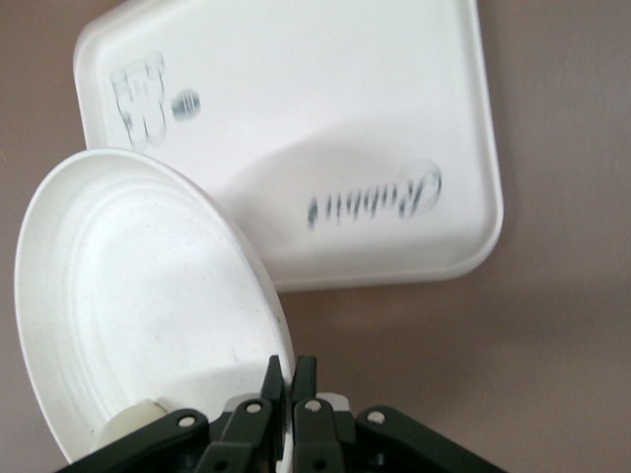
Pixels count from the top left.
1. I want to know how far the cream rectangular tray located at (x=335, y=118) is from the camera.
9 in.
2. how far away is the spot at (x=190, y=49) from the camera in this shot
11 in.
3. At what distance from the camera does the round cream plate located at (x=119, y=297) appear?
8 in.
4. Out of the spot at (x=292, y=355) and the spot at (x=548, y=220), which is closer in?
The spot at (x=292, y=355).
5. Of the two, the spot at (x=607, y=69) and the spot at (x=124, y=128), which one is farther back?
The spot at (x=124, y=128).
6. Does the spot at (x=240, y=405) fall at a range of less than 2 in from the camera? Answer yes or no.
No.
